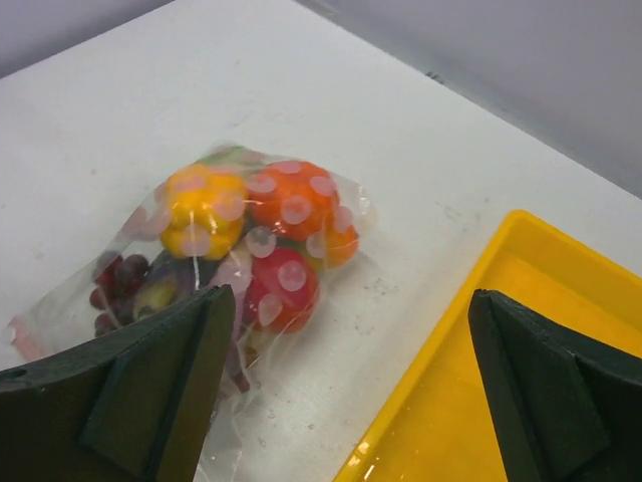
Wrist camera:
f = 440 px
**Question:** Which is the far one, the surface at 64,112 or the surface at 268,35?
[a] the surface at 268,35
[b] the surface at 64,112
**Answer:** [a]

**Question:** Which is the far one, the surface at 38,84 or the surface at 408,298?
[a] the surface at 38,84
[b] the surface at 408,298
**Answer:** [a]

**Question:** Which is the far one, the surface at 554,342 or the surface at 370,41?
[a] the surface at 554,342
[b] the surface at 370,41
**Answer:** [b]

